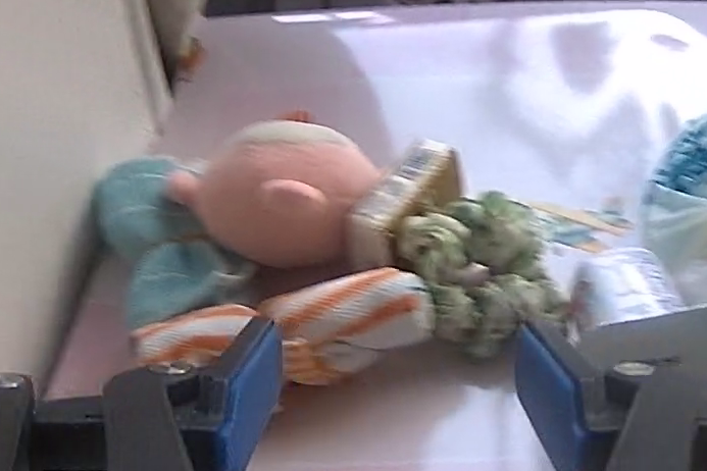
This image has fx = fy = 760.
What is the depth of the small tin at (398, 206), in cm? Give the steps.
Physical size ~ 7.8 cm
Edges: (348, 255), (456, 152)
Size in pixels = sqrt((456 - 348)**2 + (255 - 152)**2) = 149 px
Distance = focal length * physical size / size in pixels = 760 * 7.8 / 149 = 39.8 cm
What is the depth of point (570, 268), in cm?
39.1
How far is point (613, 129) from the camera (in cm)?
48.8
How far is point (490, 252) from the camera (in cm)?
36.4
